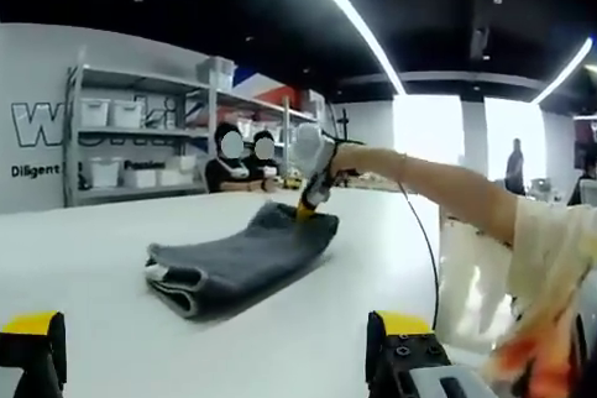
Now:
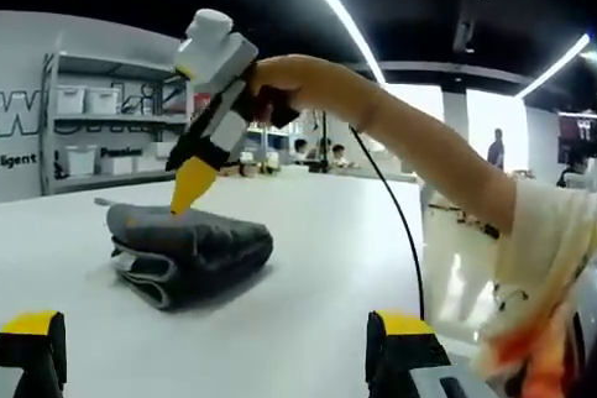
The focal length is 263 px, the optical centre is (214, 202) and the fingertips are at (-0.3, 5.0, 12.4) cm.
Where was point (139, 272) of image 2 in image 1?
[170, 282]
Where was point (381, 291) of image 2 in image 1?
[399, 300]
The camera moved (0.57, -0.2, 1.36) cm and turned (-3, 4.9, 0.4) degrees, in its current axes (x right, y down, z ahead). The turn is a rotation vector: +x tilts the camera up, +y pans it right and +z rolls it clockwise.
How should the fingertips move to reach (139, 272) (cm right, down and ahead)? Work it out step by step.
In image 1: (170, 282)
Lens distortion: small
Corrected for the turn = (170, 282) rotated by (3, -4.9, -0.4) degrees = (148, 269)
Disparity in x = 148 - 139 = 9 px, too small to triangulate
Estimated depth ≈ 28.4 cm
Right of the camera ≈ -8.6 cm
Down from the camera ≈ 8.0 cm
From the fingertips = (right, down, depth) - fingertips = (-8.6, 8.0, 28.4) - (-0.3, 5.0, 12.4) = (-8.3, 3.0, 16.0) cm
Is that point where the fingertips would close? no
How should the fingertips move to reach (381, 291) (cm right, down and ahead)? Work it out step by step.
In image 1: (399, 300)
Lens distortion: too large to triangulate
Estimated depth ≈ 27.0 cm
Right of the camera ≈ 21.1 cm
Down from the camera ≈ 11.3 cm
From the fingertips = (right, down, depth) - fingertips = (21.1, 11.3, 27.0) - (-0.3, 5.0, 12.4) = (21.4, 6.3, 14.6) cm
Is that point where the fingertips would close? no
